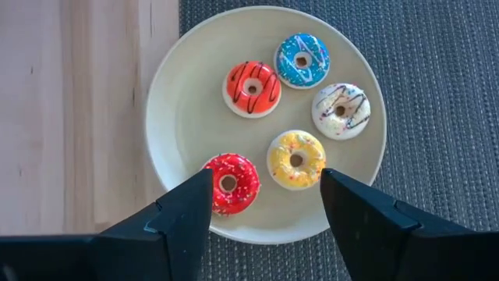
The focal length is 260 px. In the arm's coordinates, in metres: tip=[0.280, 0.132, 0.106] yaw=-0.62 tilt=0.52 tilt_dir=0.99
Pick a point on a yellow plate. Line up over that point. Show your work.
Yellow plate: pixel (178, 124)
Where the gripper would land: (262, 184)
Offset right in the image: about -0.072 m
Offset up in the image: about 0.051 m
Image right, in the arm's axes = (cos(yaw), sin(yaw)) = (cos(-0.62), sin(-0.62)) = (0.814, -0.581)
Image up, in the arm's axes = (-sin(yaw), cos(yaw)) = (0.581, 0.814)
Move = offset right * image right + offset up * image up = -0.072 * (0.814, -0.581) + 0.051 * (0.581, 0.814) = (-0.029, 0.083) m
New position = tip + move = (0.280, 0.132) + (-0.029, 0.083) = (0.251, 0.215) m
Length of the move = sqrt((-0.029)^2 + 0.083^2) = 0.088 m
Lined up to begin with (within 0.02 m)? 0.088 >= 0.02, so no
